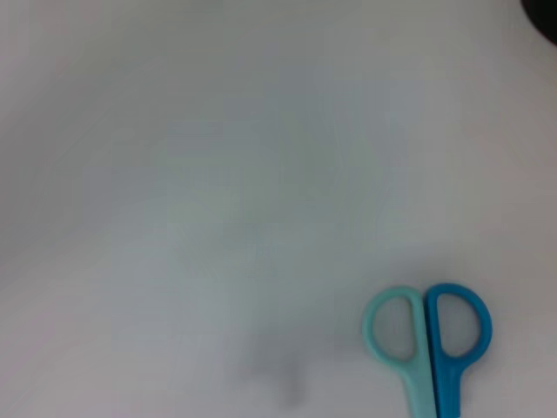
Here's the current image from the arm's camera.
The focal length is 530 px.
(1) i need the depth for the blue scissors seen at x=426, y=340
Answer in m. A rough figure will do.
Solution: About 0.22 m
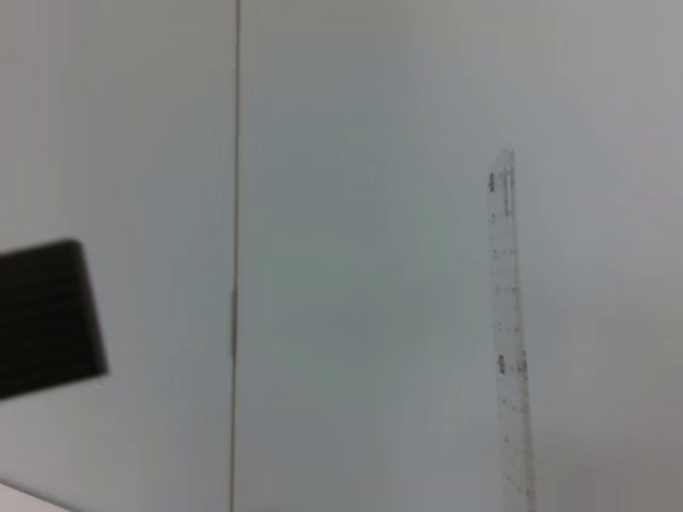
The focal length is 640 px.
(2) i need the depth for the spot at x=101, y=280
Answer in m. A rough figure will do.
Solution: About 0.54 m
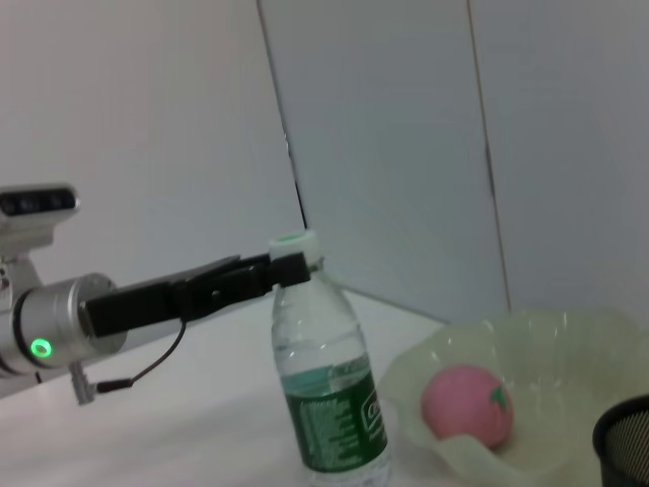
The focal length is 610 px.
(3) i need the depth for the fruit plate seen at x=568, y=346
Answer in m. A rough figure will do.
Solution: About 0.51 m
